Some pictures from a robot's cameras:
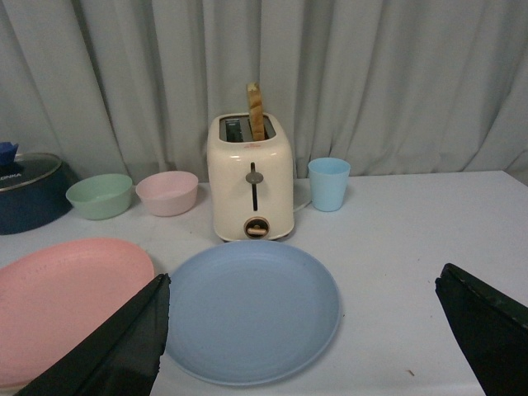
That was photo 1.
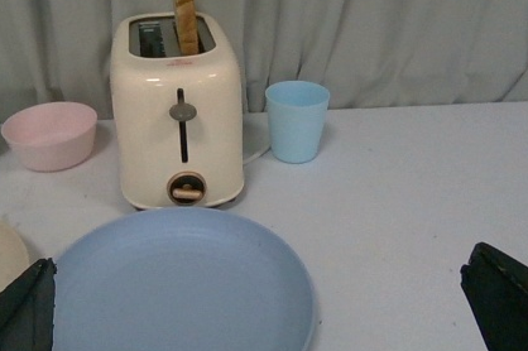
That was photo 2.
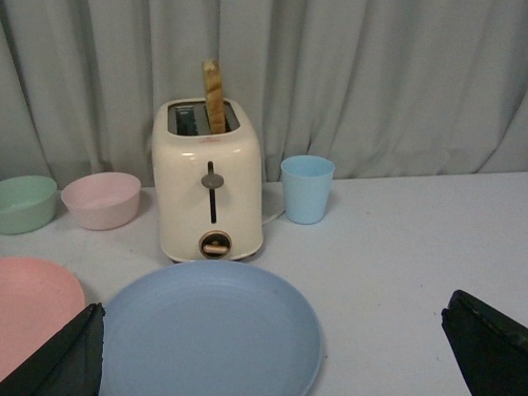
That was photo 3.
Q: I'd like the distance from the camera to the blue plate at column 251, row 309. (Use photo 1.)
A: About 41.4 cm.
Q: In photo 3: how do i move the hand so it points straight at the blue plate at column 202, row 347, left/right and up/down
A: 2.9 cm left, 25.5 cm down.
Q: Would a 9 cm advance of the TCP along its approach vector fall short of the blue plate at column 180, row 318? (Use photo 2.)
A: Yes.
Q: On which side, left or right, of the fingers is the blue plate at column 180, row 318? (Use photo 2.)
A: Left.
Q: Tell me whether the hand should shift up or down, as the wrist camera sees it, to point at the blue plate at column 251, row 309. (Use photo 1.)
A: Down.
